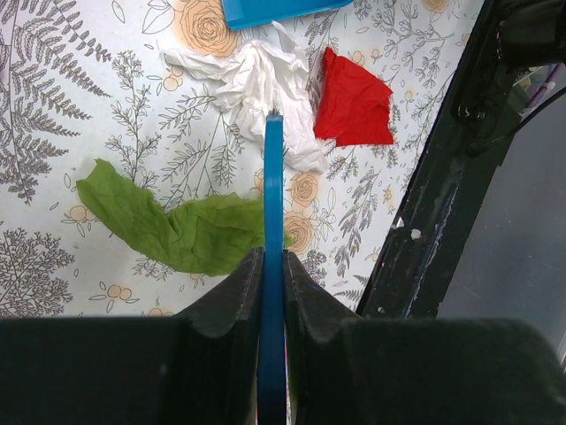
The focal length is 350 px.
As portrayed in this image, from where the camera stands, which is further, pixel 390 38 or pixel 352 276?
pixel 352 276

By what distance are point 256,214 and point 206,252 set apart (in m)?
0.047

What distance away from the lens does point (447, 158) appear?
37.2cm

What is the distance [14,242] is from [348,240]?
0.261 m

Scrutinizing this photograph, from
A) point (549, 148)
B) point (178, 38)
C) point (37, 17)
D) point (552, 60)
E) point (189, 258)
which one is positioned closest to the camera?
point (37, 17)

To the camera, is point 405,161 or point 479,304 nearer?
point 405,161

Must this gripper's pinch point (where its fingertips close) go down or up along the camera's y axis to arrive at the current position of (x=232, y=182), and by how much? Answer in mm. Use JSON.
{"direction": "up", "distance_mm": 43}

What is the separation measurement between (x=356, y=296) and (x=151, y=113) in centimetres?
25.5

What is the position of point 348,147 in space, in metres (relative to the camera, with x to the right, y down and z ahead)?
(0.065, -0.061, 0.310)

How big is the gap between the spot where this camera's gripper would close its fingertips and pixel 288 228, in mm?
152

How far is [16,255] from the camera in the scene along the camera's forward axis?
215 millimetres

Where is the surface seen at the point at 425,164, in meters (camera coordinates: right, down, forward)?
(0.156, -0.054, 0.361)

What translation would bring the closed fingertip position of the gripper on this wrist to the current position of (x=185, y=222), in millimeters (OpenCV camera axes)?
(-62, -13, 94)

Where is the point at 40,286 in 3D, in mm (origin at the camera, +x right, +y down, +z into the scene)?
(-155, 46, 225)

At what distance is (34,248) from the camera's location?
219 millimetres

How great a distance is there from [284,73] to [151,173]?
0.115 meters

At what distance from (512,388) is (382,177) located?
0.320 m

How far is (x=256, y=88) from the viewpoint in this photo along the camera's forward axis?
0.772 ft

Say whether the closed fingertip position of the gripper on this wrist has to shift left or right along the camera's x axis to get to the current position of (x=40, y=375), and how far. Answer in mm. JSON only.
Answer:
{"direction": "left", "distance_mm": 19}

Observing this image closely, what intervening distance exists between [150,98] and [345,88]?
0.483 feet

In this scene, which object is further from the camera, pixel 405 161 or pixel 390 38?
pixel 405 161

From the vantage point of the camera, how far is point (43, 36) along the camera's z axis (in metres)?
0.198

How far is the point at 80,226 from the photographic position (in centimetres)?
22.8

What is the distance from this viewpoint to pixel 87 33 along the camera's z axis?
0.206 m

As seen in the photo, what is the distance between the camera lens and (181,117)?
0.241 metres

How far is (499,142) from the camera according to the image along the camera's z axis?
1.297 ft

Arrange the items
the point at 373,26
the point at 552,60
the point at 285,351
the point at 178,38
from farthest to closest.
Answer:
1. the point at 552,60
2. the point at 373,26
3. the point at 178,38
4. the point at 285,351
